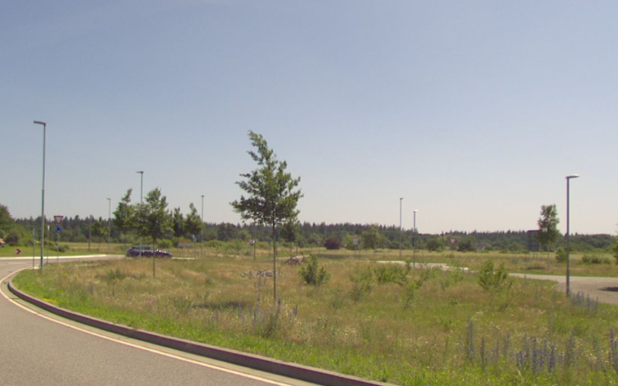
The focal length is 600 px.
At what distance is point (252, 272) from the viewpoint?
36297 mm

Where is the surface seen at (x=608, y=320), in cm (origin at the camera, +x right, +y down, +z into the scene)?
(802, 336, 1670)

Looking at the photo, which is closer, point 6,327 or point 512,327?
point 6,327

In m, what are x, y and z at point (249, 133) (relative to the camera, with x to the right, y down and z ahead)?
(-2.01, -1.90, 19.69)

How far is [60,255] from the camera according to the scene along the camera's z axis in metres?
62.9

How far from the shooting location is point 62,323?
12805 mm

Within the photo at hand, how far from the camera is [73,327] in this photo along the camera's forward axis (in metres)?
12.1

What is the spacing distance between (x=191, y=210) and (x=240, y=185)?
3500cm

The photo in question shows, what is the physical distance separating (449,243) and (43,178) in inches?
1765

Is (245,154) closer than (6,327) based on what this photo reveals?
No

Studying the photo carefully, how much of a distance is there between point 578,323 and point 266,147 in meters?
10.3

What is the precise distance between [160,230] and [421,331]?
1791cm

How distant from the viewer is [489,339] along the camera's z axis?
1316 cm

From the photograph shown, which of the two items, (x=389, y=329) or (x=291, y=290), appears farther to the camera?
(x=291, y=290)

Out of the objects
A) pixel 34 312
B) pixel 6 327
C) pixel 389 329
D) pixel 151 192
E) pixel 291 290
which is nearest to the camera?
pixel 6 327

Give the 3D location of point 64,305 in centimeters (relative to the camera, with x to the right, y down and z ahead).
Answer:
(-661, 294, 1541)

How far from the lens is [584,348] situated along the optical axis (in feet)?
39.5

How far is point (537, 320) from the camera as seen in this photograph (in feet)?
53.4

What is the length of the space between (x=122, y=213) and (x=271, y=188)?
2471 centimetres

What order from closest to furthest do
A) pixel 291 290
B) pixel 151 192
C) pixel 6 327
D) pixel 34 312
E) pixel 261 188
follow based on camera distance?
pixel 6 327 < pixel 34 312 < pixel 261 188 < pixel 291 290 < pixel 151 192

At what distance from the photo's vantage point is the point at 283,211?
62.3 ft

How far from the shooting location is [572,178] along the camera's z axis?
26294mm

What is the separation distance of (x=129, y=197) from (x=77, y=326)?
98.0 feet
